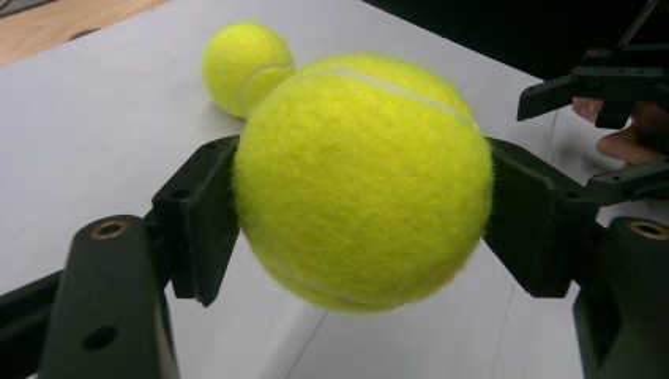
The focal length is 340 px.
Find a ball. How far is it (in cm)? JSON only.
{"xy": [363, 177], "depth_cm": 7.3}
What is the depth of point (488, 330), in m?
0.198
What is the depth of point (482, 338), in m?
0.194
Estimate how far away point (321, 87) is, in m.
0.078
